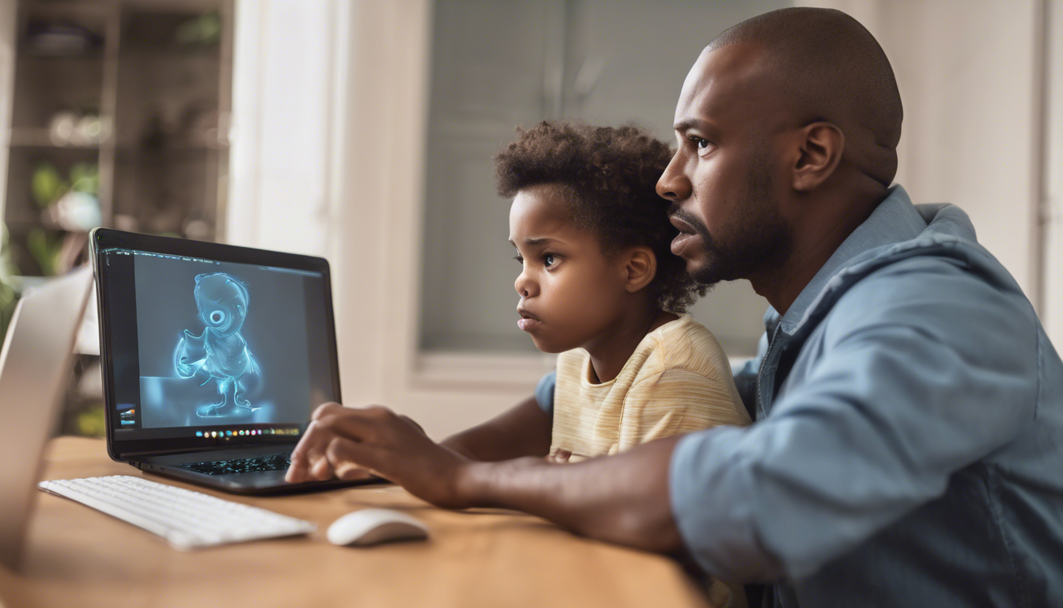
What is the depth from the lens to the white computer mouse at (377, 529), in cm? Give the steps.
Edges: (326, 537), (425, 525)
True size across the line of sight ~ 9.4 cm
Size in the image = sqrt((425 - 326)**2 + (537 - 525)**2) = 100 px
Focal length ~ 710 px
Distance = focal length * true size / size in the image = 710 * 9.4 / 100 = 66.7 cm
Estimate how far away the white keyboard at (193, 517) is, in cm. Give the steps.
Edges: (39, 484), (314, 529)
True size across the line of sight ~ 28.8 cm
Size in the image = sqrt((314 - 39)**2 + (529 - 484)**2) = 279 px
Distance = focal length * true size / size in the image = 710 * 28.8 / 279 = 73.3 cm
